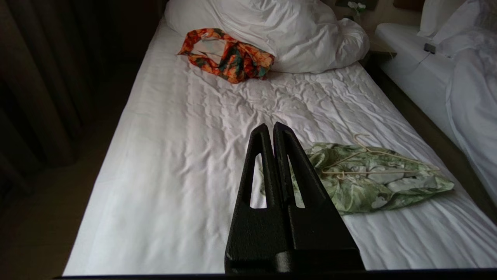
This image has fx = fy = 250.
Does the orange floral garment seen at <245, 63> have a width larger than 30 cm? Yes or no? -> no
Please compare the orange floral garment seen at <245, 63> and the fabric seen at <164, 191> and say which is nearer to the camera. -> the fabric
